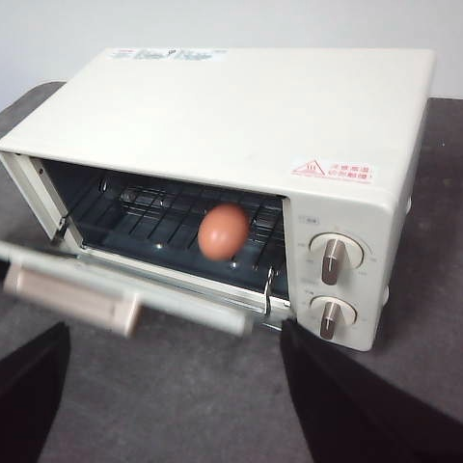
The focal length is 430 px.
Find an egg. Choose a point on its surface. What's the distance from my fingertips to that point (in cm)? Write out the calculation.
Where the fingertips would meet: at (178, 334), depth ≈ 12.3 cm
Egg: at (224, 231), depth ≈ 39.0 cm
Forward = object depth - fingertip depth = 39.0 - 12.3 = 26.7 cm
Right of the fingertips ≈ 4.4 cm
Down from the fingertips ≈ -2.9 cm
Total distance = sqrt(forward^2 + right^2 + down^2) = sqrt(26.7^2 + 4.4^2 + (-2.9)^2) = 27.2 cm
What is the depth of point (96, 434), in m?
0.411
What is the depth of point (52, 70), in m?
0.942
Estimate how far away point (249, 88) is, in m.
0.390
